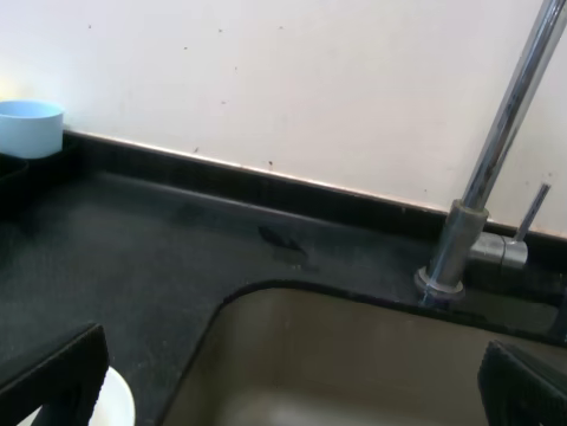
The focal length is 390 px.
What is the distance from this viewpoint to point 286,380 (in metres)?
0.298

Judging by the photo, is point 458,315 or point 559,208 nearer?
point 458,315

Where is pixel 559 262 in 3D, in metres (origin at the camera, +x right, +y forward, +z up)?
(0.361, 0.493, -0.064)

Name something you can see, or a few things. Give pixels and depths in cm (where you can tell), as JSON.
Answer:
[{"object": "white cup", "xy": [100, 401]}, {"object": "faucet", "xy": [497, 166], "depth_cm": 34.8}]

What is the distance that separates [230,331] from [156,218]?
0.185 meters

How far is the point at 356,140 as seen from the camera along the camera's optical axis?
1.602 ft

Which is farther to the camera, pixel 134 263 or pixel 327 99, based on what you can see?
pixel 327 99

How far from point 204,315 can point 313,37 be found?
33.2 cm

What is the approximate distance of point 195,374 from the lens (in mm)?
276

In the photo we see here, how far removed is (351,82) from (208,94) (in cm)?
17.9

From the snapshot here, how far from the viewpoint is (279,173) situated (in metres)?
0.512

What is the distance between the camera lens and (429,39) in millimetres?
434

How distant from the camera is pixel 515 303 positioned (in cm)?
40.8

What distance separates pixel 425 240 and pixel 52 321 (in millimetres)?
415

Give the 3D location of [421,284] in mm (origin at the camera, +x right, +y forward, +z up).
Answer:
(147, 407, -76)

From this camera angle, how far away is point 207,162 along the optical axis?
508mm

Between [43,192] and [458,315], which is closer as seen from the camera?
[458,315]

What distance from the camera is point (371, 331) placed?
0.353 m
